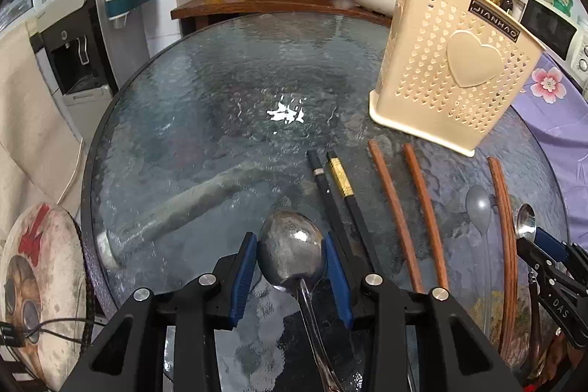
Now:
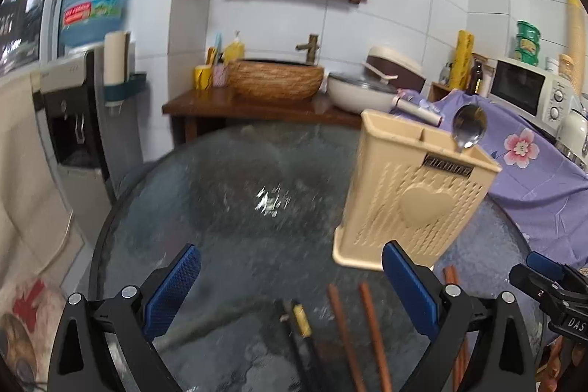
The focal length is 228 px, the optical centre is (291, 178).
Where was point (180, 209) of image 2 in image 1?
[193, 77]
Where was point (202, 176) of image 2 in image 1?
[218, 50]
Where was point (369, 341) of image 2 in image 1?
[419, 214]
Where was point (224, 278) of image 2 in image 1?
[243, 132]
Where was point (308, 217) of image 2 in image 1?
[339, 80]
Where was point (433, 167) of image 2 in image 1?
[480, 16]
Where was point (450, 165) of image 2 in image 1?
[496, 20]
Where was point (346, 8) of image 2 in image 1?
out of view
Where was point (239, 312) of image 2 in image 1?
[261, 168]
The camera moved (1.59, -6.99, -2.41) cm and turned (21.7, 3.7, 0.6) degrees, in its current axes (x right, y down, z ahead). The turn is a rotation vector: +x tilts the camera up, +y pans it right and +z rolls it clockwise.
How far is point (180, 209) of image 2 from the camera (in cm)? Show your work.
Match in image 1: (193, 77)
Lens distortion: too large to triangulate
Estimated depth ≈ 28.9 cm
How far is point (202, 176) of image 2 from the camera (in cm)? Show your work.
Match in image 1: (218, 50)
Lens distortion: too large to triangulate
Estimated depth ≈ 36.4 cm
